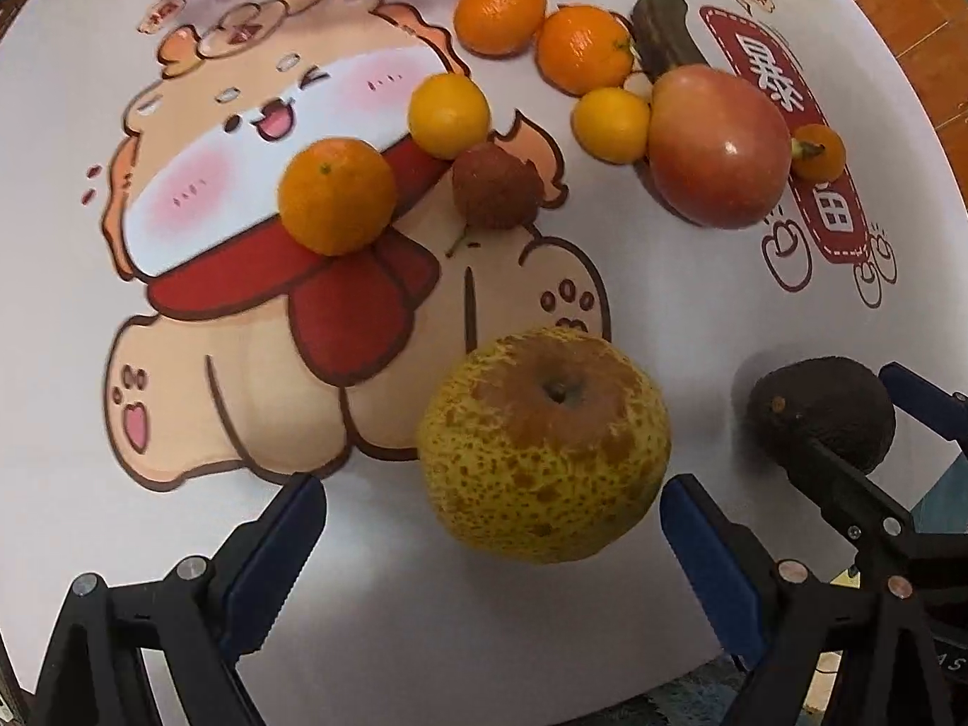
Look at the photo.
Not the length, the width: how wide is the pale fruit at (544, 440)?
about 6.4 centimeters
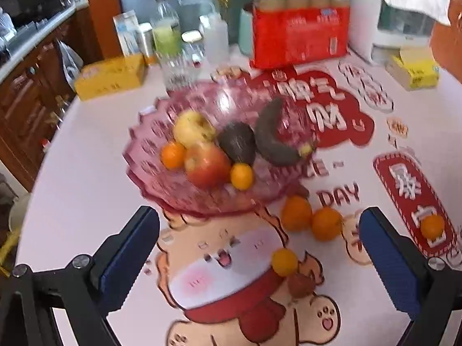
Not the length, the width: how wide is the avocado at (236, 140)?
about 5.8 centimeters
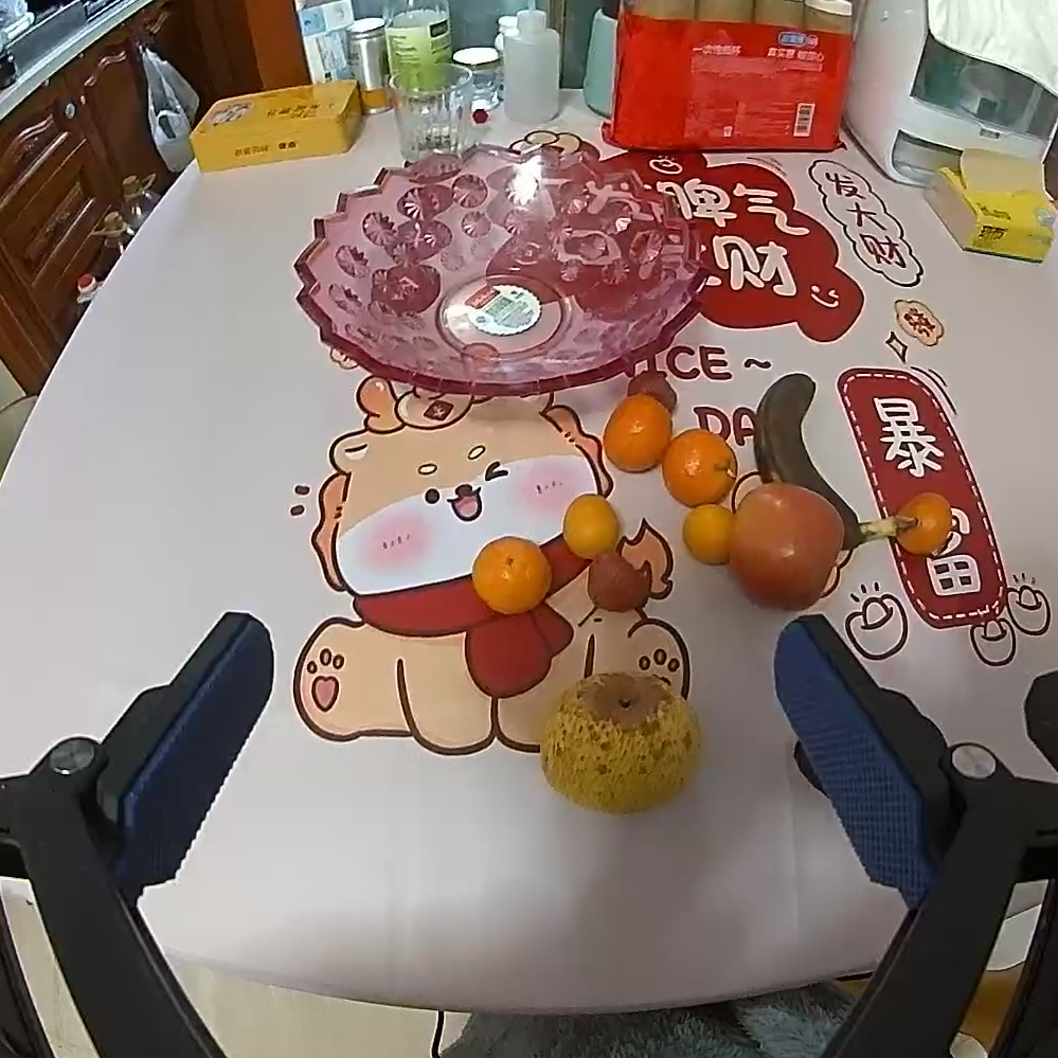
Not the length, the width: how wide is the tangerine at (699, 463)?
about 4.2 centimeters
